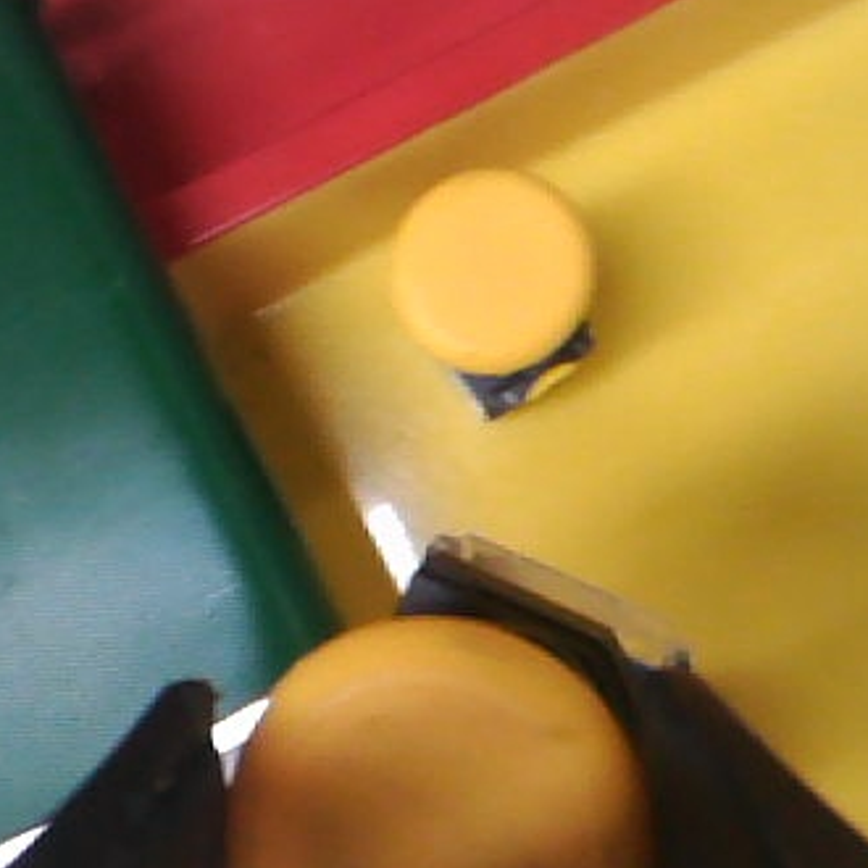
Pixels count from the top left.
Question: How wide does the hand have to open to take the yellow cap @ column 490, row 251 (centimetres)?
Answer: I'd say 3.7 centimetres.

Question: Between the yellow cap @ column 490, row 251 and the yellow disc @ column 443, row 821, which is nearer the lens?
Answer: Should be the yellow disc.

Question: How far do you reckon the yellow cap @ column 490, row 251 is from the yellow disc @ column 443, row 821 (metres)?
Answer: Looks like 0.148 metres.

